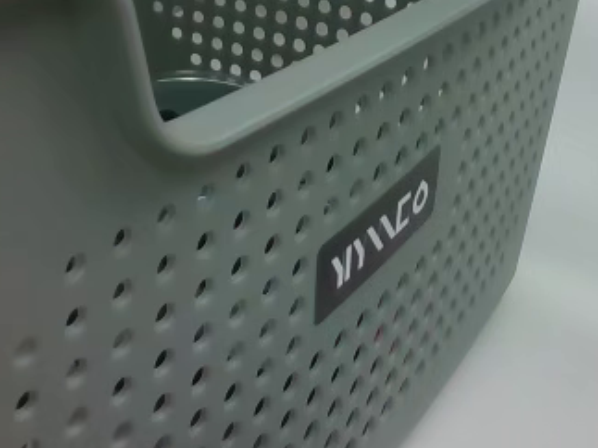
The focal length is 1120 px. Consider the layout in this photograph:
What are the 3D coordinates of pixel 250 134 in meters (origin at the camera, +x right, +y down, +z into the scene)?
(-0.009, -0.016, 0.201)

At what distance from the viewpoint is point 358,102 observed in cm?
23.4

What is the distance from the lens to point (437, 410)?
0.37 metres

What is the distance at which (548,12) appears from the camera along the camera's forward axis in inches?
13.07

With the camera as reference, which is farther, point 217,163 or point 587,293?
point 587,293

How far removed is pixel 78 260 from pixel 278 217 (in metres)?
0.05

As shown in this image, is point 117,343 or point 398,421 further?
point 398,421

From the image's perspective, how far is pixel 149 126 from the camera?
0.17 m

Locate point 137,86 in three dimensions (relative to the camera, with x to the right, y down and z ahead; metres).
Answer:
(-0.023, -0.020, 0.160)

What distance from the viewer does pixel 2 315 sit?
168 mm

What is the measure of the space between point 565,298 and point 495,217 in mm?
87

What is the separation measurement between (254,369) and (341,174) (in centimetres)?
4.4

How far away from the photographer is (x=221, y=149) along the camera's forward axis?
19.5cm

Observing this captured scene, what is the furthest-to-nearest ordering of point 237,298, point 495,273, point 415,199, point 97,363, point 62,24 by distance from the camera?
1. point 495,273
2. point 415,199
3. point 237,298
4. point 97,363
5. point 62,24

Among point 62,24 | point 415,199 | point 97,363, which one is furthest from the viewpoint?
point 415,199

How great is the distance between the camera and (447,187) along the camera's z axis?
29.5 centimetres

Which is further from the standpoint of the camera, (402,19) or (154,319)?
(402,19)

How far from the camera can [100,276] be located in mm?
183

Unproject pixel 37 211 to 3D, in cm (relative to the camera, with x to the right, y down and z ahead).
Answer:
(-3.7, -0.2, 16.5)

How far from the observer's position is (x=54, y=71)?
0.15 meters

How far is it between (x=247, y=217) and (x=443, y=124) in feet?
0.27

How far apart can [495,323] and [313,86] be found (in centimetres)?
22.8

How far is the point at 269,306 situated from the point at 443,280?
0.10 metres
